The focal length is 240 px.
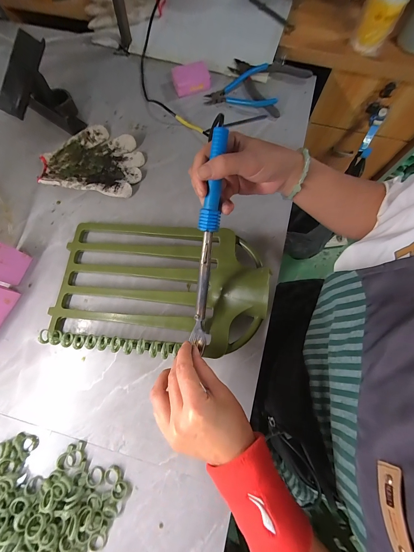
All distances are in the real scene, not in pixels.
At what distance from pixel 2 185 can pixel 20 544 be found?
57.8cm

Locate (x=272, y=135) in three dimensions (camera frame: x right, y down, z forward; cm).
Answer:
(14.0, -30.0, 50.3)

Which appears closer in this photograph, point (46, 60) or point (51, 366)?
point (51, 366)

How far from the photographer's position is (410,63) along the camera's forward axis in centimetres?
55.1

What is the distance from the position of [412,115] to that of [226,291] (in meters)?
0.75

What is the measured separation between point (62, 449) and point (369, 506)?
37.0 cm

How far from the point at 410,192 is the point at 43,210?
0.58 meters

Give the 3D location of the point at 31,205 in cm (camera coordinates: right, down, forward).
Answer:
(-34.4, -13.9, 46.2)

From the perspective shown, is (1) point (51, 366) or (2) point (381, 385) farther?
(1) point (51, 366)

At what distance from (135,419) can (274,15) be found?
3.151 ft

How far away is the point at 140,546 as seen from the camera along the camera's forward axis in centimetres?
30.6

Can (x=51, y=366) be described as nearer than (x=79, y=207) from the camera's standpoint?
Yes

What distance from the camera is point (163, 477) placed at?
323mm

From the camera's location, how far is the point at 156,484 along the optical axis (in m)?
0.32

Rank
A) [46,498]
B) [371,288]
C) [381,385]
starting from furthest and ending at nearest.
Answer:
[46,498] > [371,288] > [381,385]

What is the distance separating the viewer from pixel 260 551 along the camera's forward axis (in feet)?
0.69

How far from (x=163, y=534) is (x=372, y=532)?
26.1cm

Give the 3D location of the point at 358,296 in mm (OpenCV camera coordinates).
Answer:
(172, 23, 268)

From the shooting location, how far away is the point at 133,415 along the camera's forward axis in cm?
34.5

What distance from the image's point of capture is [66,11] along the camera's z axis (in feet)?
1.98

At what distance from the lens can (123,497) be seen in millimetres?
318

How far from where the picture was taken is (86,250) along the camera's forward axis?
1.343 feet

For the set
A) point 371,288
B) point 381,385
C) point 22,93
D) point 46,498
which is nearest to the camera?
point 381,385
